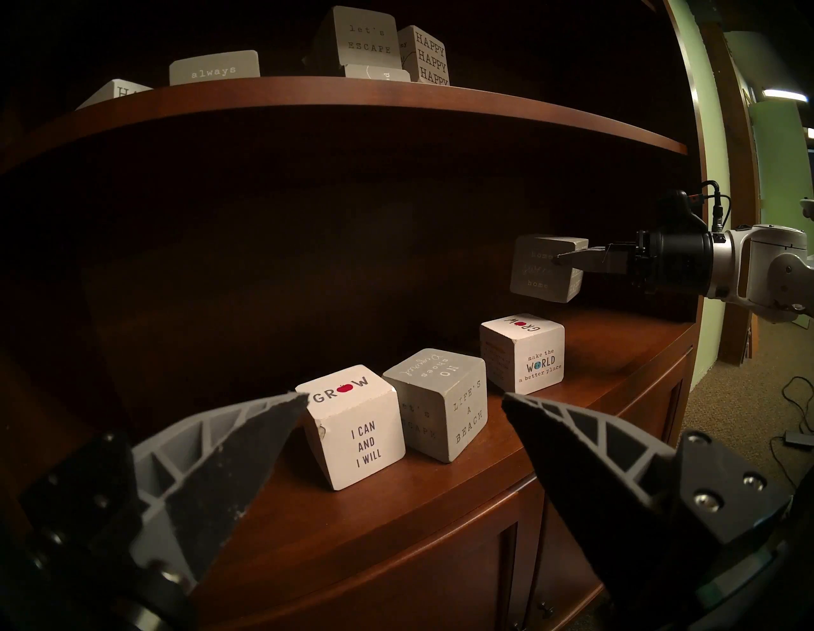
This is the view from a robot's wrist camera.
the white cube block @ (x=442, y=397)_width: 8.9 cm
